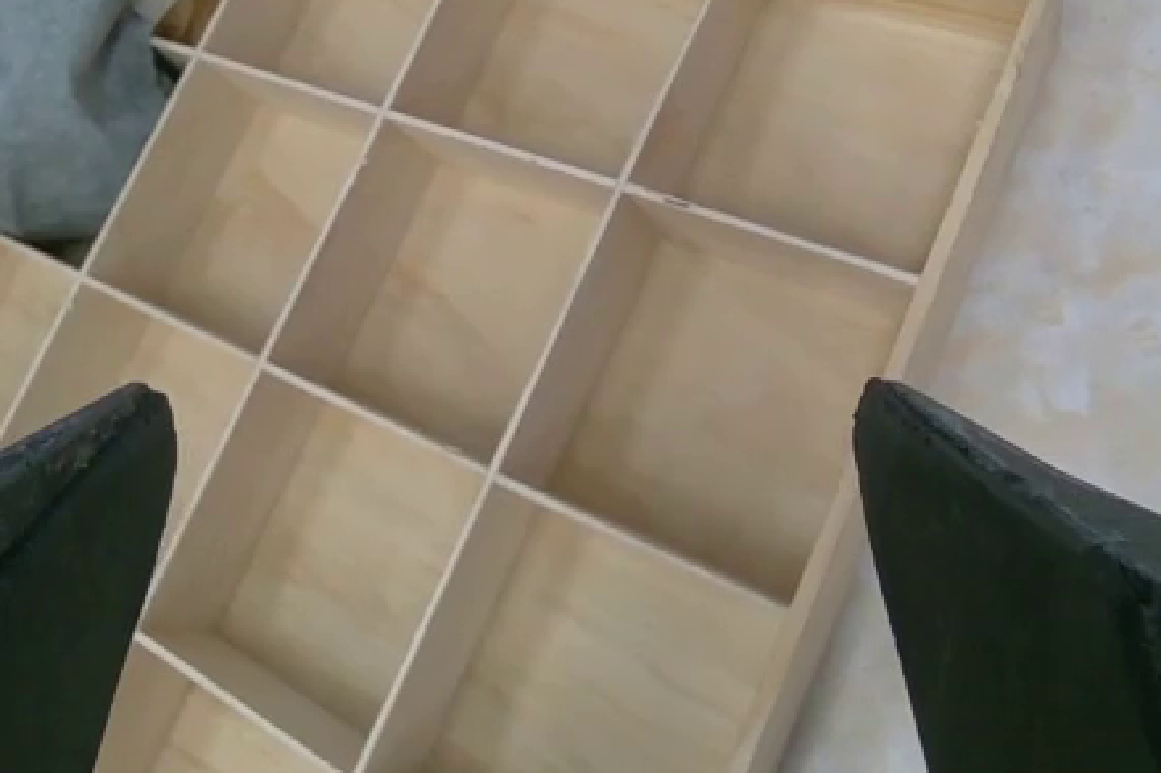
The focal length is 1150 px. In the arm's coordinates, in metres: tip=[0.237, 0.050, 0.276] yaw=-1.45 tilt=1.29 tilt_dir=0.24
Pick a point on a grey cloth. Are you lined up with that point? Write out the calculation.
Grey cloth: at (51, 93)
Where the gripper would land if lowered straight down: (811, 584)
Offset right in the image ≈ -0.294 m
Offset up in the image ≈ 0.209 m
Image right, in the arm's axes = (cos(yaw), sin(yaw)) = (cos(-1.45), sin(-1.45)) = (0.121, -0.993)
Image up, in the arm's axes = (-sin(yaw), cos(yaw)) = (0.993, 0.121)
Move = offset right × image right + offset up × image up = -0.294 × (0.121, -0.993) + 0.209 × (0.993, 0.121) = (0.172, 0.317) m
New position = tip + move = (0.237, 0.050) + (0.172, 0.317) = (0.409, 0.367) m
Length of the move = √(0.172² + 0.317²) = 0.361 m
Lined up (within 0.02 m)? 0.361 ≥ 0.02, so no
